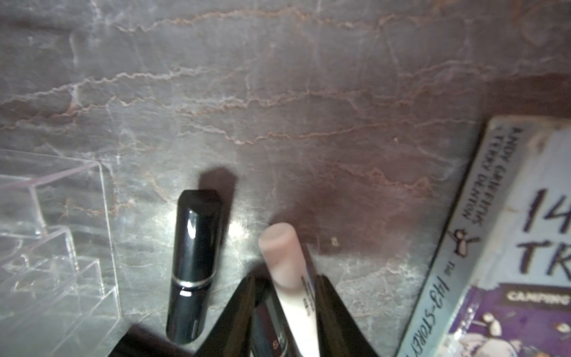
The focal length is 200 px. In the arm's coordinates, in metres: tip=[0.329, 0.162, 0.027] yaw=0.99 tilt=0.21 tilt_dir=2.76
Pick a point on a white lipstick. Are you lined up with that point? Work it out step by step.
White lipstick: at (290, 278)
Going straight down, the gripper lands at: (283, 288)
Offset right in the picture: about 0.004 m
Offset up in the picture: about 0.005 m
Picture right, in the arm's axes = (cos(yaw), sin(yaw)) = (cos(0.99), sin(0.99)) = (0.549, 0.836)
Picture up, in the arm's axes = (-sin(yaw), cos(yaw)) = (-0.836, 0.549)
Move = offset right * picture right + offset up * picture up = 0.004 * (0.549, 0.836) + 0.005 * (-0.836, 0.549) = (-0.002, 0.006) m
New position = tip + move = (0.329, 0.162) + (-0.002, 0.006) = (0.327, 0.168) m
Distance to move = sqrt((-0.002)^2 + 0.006^2) = 0.006 m
Lined up (within 0.02 m)? 0.006 < 0.02, so yes
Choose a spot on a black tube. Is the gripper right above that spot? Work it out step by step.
Black tube: at (272, 325)
Going straight down, the gripper lands at: (283, 288)
Offset right in the picture: about -0.005 m
Offset up in the picture: about -0.025 m
Picture right, in the arm's axes = (cos(yaw), sin(yaw)) = (cos(0.99), sin(0.99)) = (0.549, 0.836)
Picture up, in the arm's axes = (-sin(yaw), cos(yaw)) = (-0.836, 0.549)
Move = offset right * picture right + offset up * picture up = -0.005 * (0.549, 0.836) + (-0.025) * (-0.836, 0.549) = (0.018, -0.018) m
New position = tip + move = (0.329, 0.162) + (0.018, -0.018) = (0.347, 0.144) m
Distance to move = sqrt(0.018^2 + (-0.018)^2) = 0.025 m
Lined up (within 0.02 m)? 0.025 >= 0.02, so no
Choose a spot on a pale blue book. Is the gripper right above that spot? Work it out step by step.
Pale blue book: at (510, 247)
Going straight down, the gripper lands at: (283, 288)
Offset right in the picture: about 0.094 m
Offset up in the picture: about 0.027 m
Picture right, in the arm's axes = (cos(yaw), sin(yaw)) = (cos(0.99), sin(0.99)) = (0.549, 0.836)
Picture up, in the arm's axes = (-sin(yaw), cos(yaw)) = (-0.836, 0.549)
Move = offset right * picture right + offset up * picture up = 0.094 * (0.549, 0.836) + 0.027 * (-0.836, 0.549) = (0.029, 0.093) m
New position = tip + move = (0.329, 0.162) + (0.029, 0.093) = (0.358, 0.255) m
Distance to move = sqrt(0.029^2 + 0.093^2) = 0.097 m
Lined up (within 0.02 m)? 0.097 >= 0.02, so no
